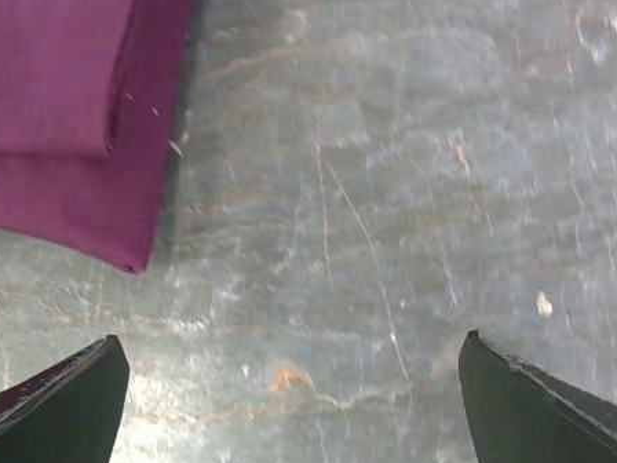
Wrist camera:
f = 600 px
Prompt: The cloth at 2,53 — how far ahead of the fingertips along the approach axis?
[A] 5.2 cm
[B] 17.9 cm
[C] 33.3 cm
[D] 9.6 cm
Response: [B]

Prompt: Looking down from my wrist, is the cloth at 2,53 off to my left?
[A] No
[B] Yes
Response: [B]

